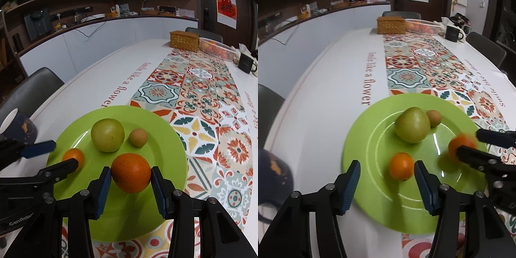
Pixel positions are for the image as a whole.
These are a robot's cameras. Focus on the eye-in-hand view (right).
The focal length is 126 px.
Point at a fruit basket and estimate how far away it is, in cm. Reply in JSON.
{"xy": [423, 26], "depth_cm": 52.3}
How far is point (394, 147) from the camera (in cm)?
18.1
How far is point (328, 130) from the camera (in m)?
0.207
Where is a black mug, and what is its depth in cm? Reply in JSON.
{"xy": [453, 33], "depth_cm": 49.4}
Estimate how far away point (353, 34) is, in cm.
60.5
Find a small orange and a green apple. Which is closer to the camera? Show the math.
Small orange: at (401, 166), depth ≈ 13.3 cm
Green apple: at (412, 127), depth ≈ 15.4 cm
Compare the depths: 13.3 < 15.4
Answer: small orange
